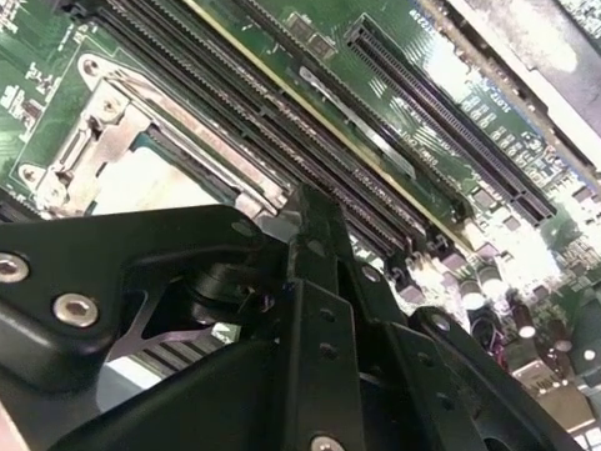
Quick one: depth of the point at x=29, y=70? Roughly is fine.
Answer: 17 cm.
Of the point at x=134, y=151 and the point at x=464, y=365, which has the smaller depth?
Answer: The point at x=464, y=365.
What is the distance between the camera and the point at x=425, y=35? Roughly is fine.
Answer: 15 cm.
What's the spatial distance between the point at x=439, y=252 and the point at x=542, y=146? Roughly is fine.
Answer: 5 cm.
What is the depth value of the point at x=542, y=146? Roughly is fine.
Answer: 17 cm.
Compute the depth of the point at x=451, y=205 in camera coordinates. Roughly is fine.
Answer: 17 cm.
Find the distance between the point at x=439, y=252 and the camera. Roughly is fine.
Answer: 17 cm.
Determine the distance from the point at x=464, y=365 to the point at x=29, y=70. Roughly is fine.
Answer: 17 cm.
